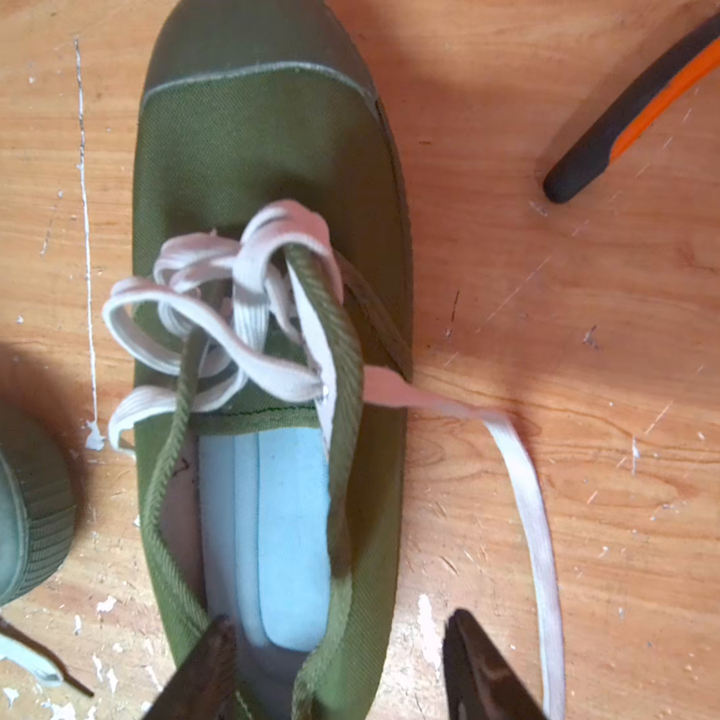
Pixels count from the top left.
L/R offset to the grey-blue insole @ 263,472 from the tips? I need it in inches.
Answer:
Left by 1.3in.
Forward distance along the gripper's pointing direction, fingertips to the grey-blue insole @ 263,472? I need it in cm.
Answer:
Approx. 7.6cm.
